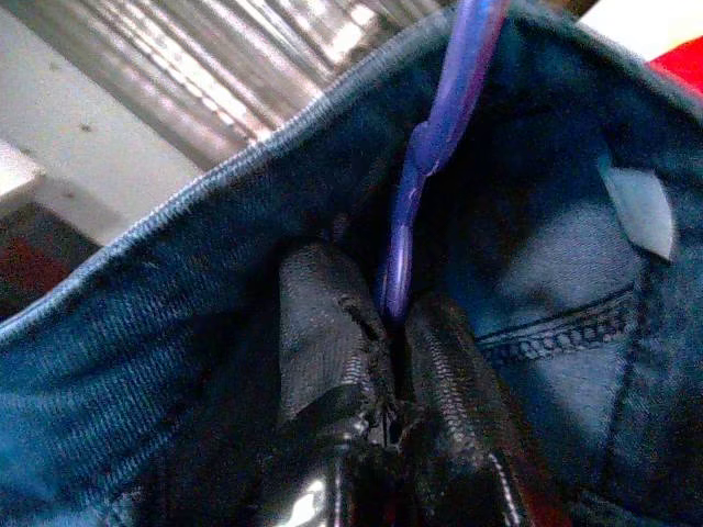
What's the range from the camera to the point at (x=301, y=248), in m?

0.091

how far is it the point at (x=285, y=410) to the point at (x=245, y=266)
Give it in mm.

36

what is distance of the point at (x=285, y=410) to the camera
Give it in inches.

2.5

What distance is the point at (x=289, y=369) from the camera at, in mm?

69

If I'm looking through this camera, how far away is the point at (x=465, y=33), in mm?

62

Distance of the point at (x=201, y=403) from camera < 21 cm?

Yes.

